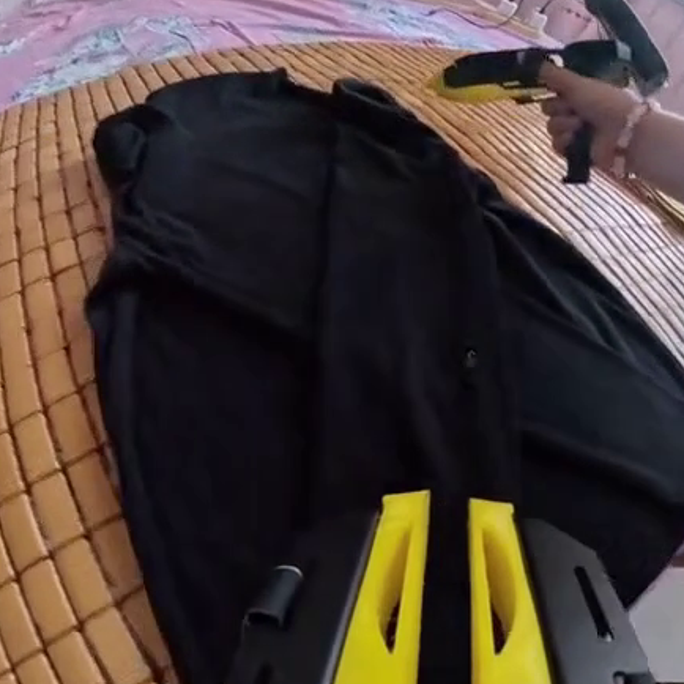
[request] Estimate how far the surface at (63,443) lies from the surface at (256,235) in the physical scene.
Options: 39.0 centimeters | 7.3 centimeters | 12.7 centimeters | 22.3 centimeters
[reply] 22.3 centimeters
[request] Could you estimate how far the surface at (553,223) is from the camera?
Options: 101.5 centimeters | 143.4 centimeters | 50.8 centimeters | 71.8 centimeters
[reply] 50.8 centimeters
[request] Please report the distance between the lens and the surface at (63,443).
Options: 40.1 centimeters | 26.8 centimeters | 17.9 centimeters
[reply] 26.8 centimeters
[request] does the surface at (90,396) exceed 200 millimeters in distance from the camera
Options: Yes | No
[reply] Yes
